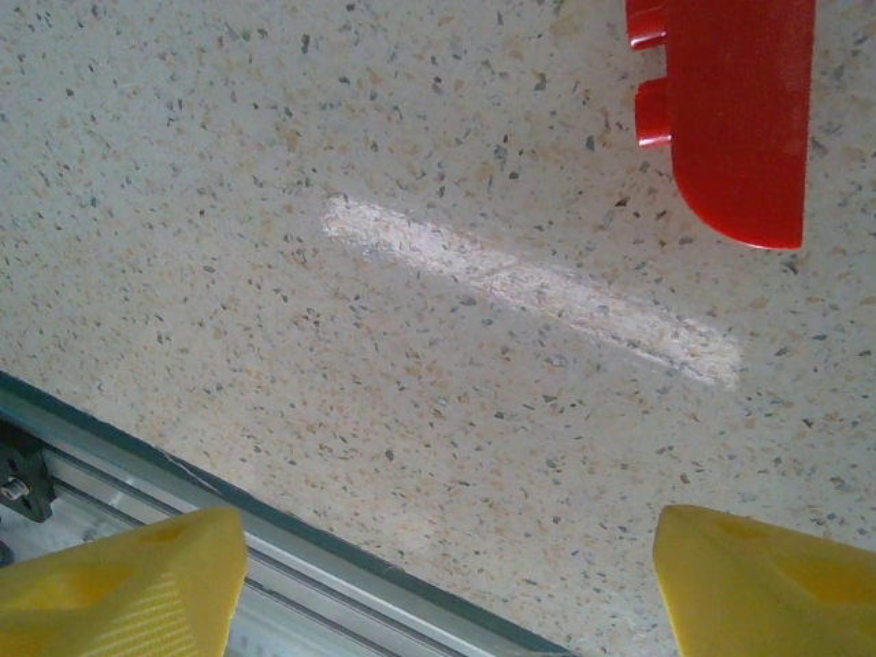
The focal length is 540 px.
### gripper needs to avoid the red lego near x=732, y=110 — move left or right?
Left

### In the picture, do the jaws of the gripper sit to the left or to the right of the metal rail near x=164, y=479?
Right

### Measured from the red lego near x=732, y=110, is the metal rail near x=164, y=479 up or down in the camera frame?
Down

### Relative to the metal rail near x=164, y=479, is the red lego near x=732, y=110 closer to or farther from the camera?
Closer

